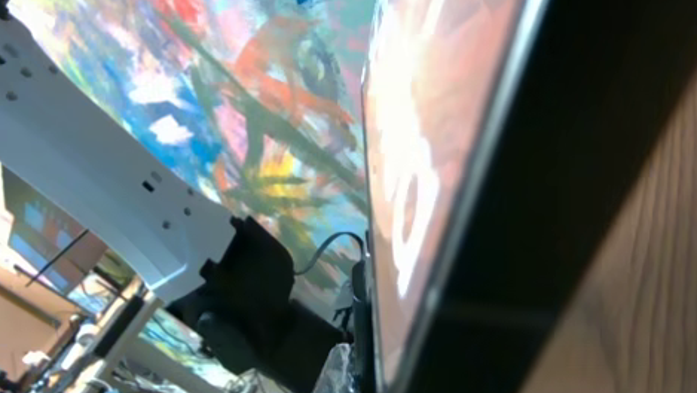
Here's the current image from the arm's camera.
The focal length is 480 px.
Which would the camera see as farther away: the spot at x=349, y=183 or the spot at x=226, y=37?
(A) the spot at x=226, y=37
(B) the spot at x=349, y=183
B

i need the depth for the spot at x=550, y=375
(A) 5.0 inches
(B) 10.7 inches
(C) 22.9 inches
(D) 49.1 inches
B

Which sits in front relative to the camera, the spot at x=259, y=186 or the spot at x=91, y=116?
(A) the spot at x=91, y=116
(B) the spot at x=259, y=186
A

